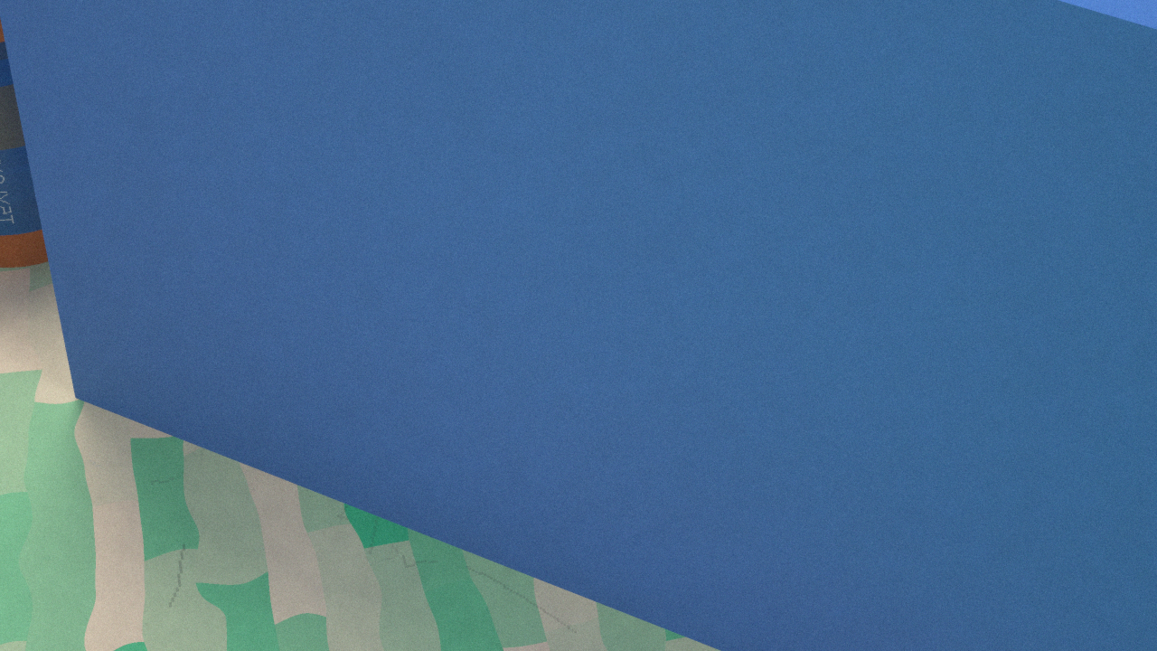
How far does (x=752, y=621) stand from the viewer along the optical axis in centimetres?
35.9

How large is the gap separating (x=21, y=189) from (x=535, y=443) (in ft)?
0.68

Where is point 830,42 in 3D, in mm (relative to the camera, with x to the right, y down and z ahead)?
(48, -54, 239)

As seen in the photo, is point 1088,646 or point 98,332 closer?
point 1088,646

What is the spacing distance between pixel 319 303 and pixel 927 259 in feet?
0.53

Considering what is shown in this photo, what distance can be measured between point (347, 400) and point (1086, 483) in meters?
0.20

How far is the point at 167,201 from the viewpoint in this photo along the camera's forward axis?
332 millimetres

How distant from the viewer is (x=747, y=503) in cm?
32.8

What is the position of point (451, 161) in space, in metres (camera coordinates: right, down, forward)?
(-0.029, -0.038, 0.290)

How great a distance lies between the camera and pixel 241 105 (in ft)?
0.99

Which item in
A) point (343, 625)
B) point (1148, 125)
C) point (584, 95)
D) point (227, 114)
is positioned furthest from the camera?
point (343, 625)

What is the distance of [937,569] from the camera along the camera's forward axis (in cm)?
31.9

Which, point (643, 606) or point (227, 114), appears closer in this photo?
point (227, 114)

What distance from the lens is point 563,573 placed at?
37.5 cm

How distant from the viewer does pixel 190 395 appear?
384 millimetres

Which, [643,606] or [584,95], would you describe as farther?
[643,606]

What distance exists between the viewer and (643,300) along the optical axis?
297 millimetres

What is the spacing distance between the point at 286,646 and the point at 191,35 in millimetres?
169

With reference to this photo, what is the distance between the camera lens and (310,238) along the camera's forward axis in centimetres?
32.2

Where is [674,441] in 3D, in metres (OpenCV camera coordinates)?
(0.025, 0.030, 0.323)

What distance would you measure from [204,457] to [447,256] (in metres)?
0.14

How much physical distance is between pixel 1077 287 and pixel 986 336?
0.074 ft

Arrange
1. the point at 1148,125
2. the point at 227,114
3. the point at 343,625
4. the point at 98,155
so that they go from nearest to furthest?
the point at 1148,125
the point at 227,114
the point at 98,155
the point at 343,625
